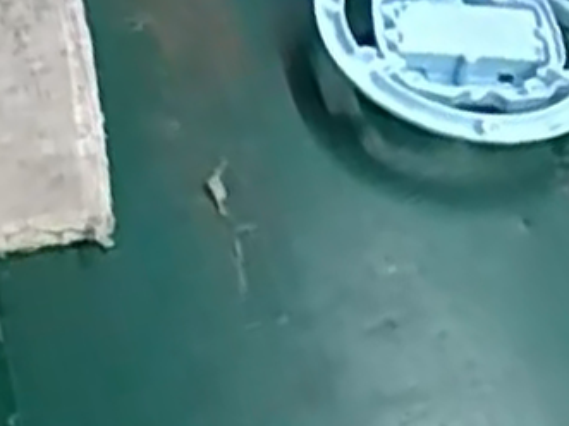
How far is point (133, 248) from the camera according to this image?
39.8cm

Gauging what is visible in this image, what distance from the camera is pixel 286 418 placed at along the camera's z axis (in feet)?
1.209

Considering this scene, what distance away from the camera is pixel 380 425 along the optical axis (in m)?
0.371

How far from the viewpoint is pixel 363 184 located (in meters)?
0.429

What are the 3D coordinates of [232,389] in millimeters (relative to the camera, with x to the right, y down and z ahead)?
(-14, 48, 372)

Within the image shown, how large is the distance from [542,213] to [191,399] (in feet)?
0.443

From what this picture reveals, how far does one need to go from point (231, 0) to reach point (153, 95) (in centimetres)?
6.7

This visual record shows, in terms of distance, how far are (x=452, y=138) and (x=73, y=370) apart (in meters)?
0.146

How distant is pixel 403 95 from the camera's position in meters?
0.433

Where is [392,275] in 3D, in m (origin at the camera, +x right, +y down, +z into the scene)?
(0.033, 0.019, 0.401)

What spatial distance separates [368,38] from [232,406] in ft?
0.468

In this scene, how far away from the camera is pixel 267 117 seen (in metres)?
0.436

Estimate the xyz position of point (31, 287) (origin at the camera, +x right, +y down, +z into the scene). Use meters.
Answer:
(-0.073, 0.021, 0.386)

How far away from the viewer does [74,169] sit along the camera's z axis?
40.5 cm

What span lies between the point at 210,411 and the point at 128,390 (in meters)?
0.023

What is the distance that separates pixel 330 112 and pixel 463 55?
0.051m

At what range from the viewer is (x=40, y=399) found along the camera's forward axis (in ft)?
1.186

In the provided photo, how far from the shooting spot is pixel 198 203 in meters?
0.410
